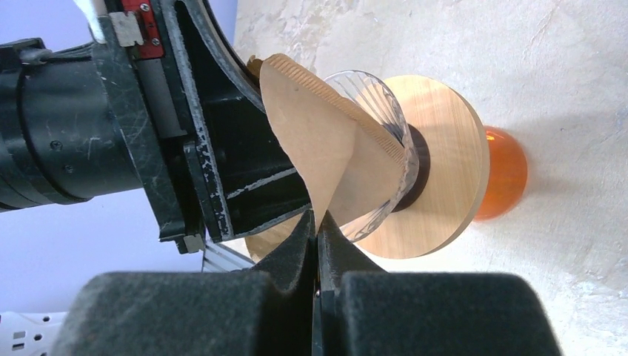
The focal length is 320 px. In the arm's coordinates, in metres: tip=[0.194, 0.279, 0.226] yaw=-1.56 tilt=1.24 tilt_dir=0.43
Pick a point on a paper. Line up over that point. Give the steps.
Paper: pixel (343, 151)
Spot straight below the gripper: (409, 219)
Error right in the image ≈ 0.023 m (measured parallel to the ground, though from here the point appears left of the landing spot)
Error up in the image ≈ 0.025 m
Image right, in the arm's axes = (cos(yaw), sin(yaw)) = (cos(-1.56), sin(-1.56)) = (0.011, -1.000)
Image up, in the arm's axes = (-sin(yaw), cos(yaw)) = (1.000, 0.011)
Move = error right * image right + error up * image up = 0.023 * (0.011, -1.000) + 0.025 * (1.000, 0.011) = (0.025, -0.023) m
Goal = tip + move = (0.194, 0.279) + (0.025, -0.023) = (0.219, 0.256) m
Length of the move = sqrt(0.025^2 + (-0.023)^2) = 0.034 m
Lined up before moving (within 0.02 m)? 0.034 >= 0.02, so no
